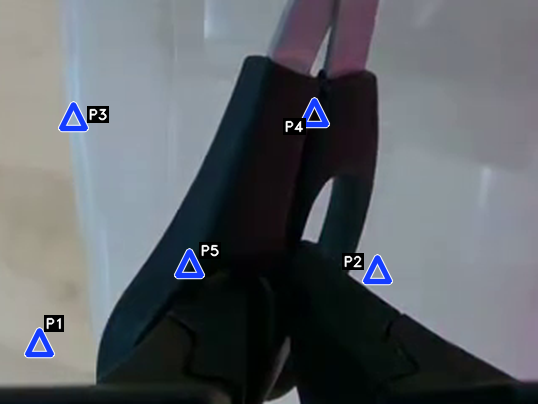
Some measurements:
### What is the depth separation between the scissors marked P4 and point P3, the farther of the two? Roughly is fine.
About 4 in.

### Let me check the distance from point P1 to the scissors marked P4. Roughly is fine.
About 8 in.

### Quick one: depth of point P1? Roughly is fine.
About 10 in.

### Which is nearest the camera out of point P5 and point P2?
Point P5.

